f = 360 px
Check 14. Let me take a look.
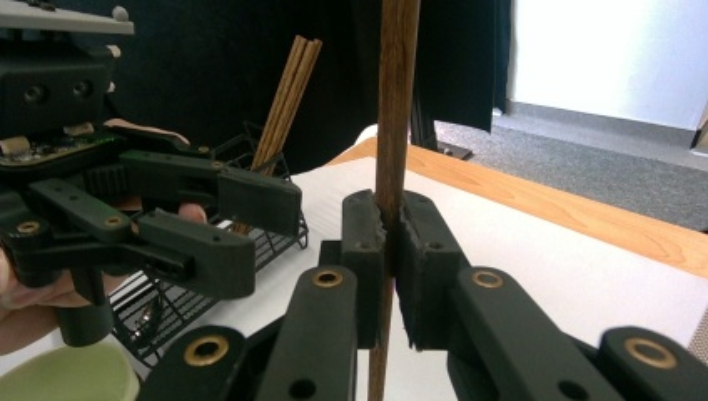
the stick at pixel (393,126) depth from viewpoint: 7 cm
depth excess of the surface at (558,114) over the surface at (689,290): 140 cm
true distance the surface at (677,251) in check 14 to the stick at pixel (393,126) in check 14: 40 cm
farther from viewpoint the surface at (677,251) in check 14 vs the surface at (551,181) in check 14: the surface at (551,181) in check 14
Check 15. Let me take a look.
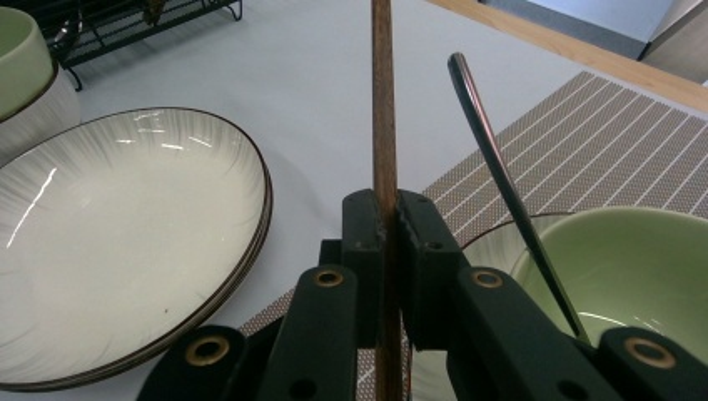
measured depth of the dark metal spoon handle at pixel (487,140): 13 cm
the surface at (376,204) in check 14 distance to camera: 8 cm
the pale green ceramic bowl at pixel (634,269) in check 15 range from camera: 16 cm
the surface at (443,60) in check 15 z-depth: 35 cm
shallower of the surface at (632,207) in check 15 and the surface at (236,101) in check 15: the surface at (632,207) in check 15
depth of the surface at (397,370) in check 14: 29 cm
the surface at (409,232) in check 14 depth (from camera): 7 cm
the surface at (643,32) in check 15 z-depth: 137 cm
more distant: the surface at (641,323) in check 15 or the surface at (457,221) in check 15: the surface at (457,221) in check 15
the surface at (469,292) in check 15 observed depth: 7 cm
